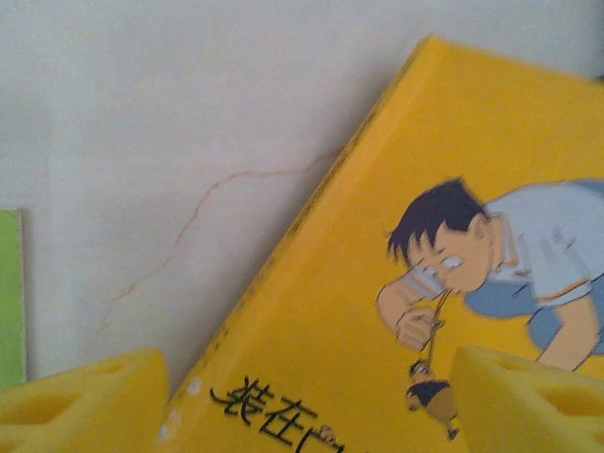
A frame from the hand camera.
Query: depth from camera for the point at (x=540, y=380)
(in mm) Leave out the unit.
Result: 71
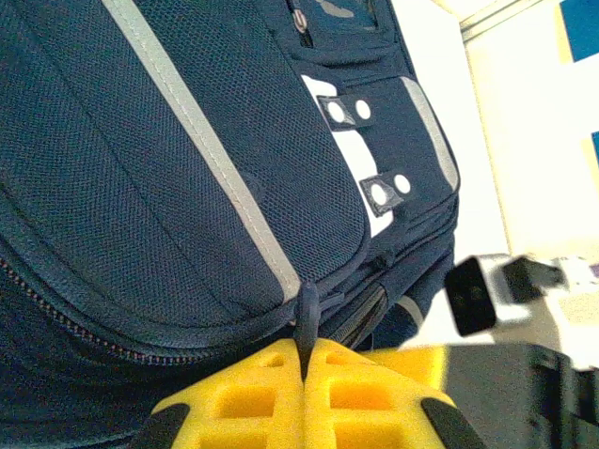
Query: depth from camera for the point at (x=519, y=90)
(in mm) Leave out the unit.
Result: 597
